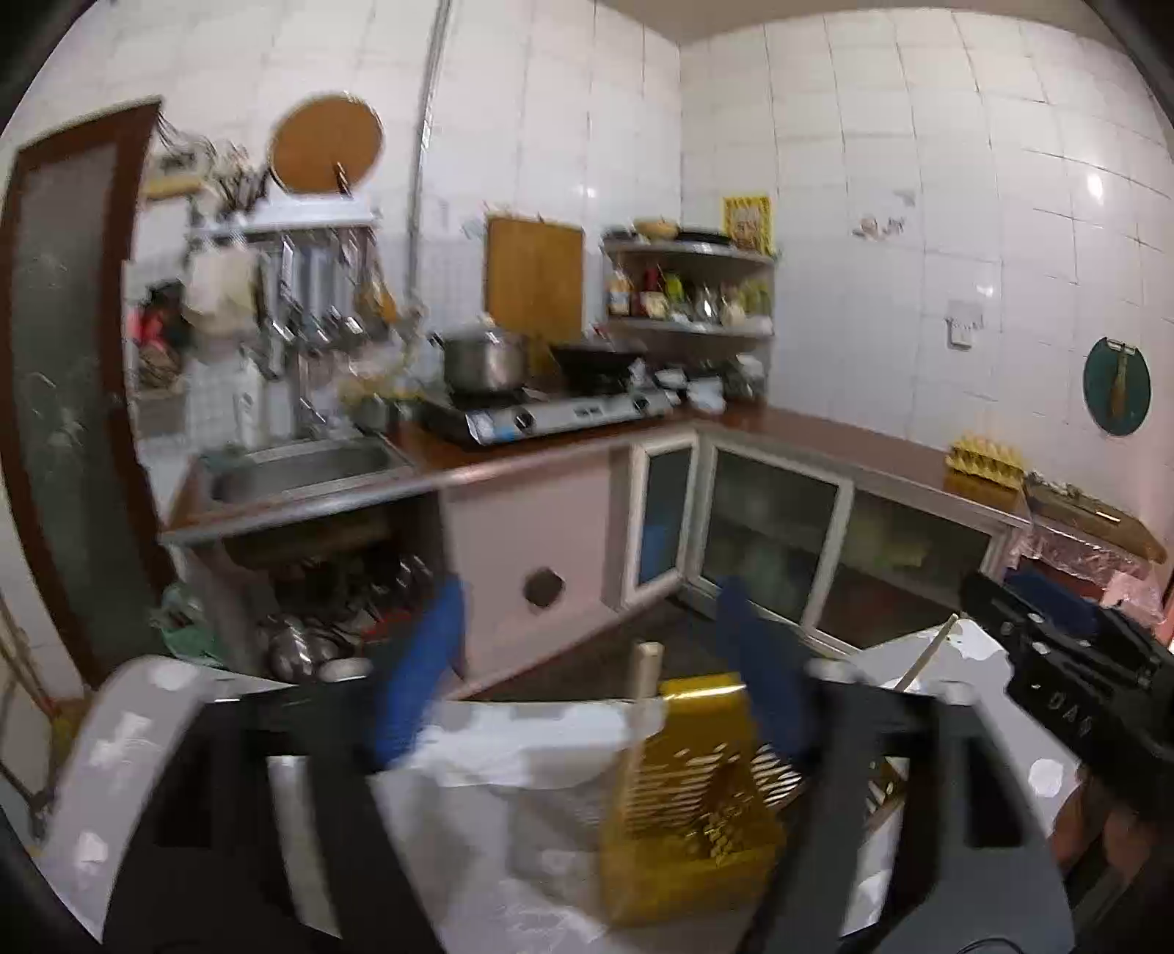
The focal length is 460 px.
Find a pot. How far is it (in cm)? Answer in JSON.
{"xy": [483, 359], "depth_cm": 113.1}
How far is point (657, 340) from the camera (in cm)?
198.5
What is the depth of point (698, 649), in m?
1.445
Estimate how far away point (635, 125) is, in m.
1.661
